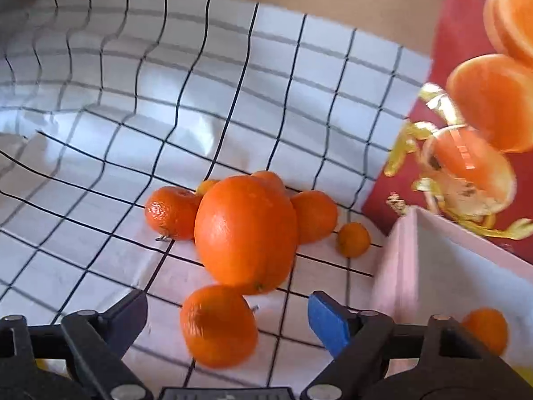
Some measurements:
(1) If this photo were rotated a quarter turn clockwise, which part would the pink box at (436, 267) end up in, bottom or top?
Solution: Bottom.
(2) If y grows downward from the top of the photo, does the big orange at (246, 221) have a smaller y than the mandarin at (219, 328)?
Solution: Yes.
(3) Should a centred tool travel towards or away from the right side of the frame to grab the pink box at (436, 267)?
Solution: Towards.
